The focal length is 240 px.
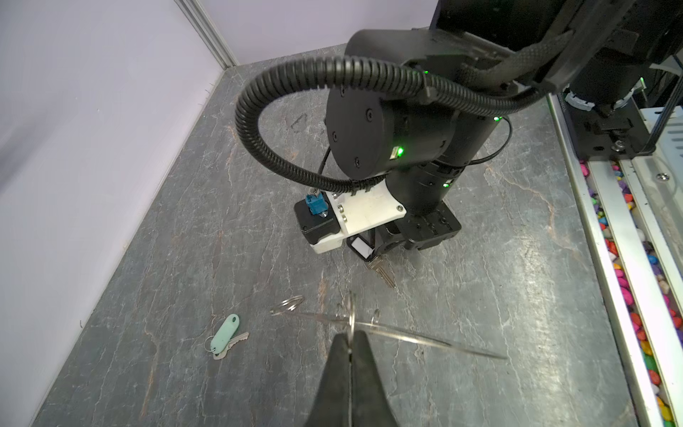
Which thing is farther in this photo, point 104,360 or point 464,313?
point 104,360

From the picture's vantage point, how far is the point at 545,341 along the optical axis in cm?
23.4

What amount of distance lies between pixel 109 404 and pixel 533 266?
57.0 centimetres

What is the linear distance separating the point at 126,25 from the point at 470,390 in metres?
0.816

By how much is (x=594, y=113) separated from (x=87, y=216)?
818mm

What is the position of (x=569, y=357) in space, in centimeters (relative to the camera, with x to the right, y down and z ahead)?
(21.1, 12.9, 22.5)

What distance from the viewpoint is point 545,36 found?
4.32 inches

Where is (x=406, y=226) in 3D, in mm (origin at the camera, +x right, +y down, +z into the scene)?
(55, 14, 214)

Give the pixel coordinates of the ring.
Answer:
(351, 320)

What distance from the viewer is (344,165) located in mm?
136

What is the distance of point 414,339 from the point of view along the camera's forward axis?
260 mm

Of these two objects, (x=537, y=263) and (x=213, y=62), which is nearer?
(x=537, y=263)

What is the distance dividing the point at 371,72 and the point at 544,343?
0.955 ft

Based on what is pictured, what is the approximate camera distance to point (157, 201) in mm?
499

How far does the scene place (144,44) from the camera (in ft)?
1.719

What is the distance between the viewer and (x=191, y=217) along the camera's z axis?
0.448m

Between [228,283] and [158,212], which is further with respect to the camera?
[158,212]

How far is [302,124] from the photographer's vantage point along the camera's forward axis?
0.482m
